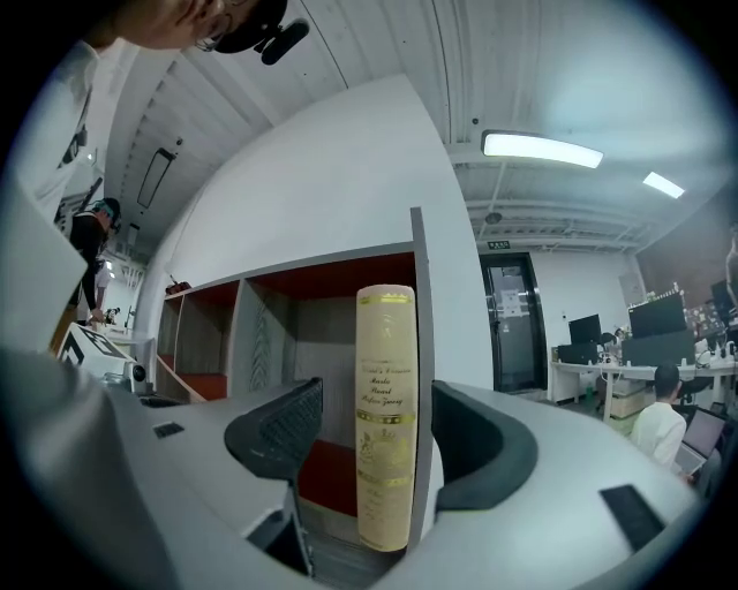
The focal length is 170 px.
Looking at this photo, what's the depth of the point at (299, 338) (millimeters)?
319 millimeters from the camera.
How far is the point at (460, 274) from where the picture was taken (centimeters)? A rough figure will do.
Somewhere near 26 centimeters.
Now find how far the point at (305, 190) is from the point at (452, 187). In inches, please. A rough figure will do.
Roughly 16 inches in a straight line.
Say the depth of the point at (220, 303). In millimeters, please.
It's 390 millimeters away.
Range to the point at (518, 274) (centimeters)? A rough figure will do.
I'd estimate 253 centimeters.
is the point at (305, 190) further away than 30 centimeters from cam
yes
